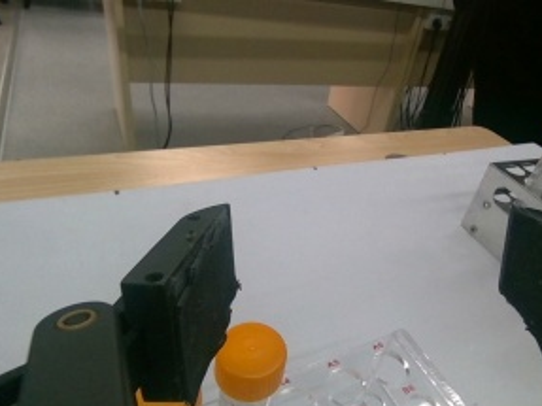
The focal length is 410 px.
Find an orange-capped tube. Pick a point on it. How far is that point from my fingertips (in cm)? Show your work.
Where the fingertips would meet: pixel (361, 253), depth ≈ 11.4 cm
Orange-capped tube: pixel (252, 354), depth ≈ 11.9 cm
Forward = object depth - fingertip depth = 11.9 - 11.4 = 0.5 cm
Right of the fingertips ≈ -3.1 cm
Down from the fingertips ≈ 3.0 cm
Total distance = √(forward² + right² + down²) = √(0.5² + (-3.1)² + 3.0²) = 4.3 cm
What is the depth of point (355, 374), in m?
0.179
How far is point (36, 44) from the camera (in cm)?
240.3
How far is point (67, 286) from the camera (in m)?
0.270
